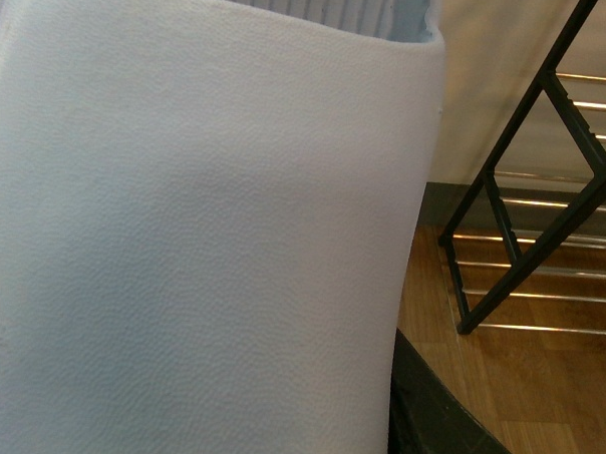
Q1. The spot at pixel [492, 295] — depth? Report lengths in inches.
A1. Depth: 21 inches.

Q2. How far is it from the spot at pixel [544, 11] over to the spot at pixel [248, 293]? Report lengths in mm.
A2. approx 507 millimetres

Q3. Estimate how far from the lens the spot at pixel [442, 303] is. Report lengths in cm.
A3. Somewhere near 63 centimetres.

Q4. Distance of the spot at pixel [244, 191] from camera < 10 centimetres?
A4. Yes

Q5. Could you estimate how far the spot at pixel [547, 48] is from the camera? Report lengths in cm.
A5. That's 45 centimetres.

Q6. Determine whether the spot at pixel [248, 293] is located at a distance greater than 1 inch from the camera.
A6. Yes

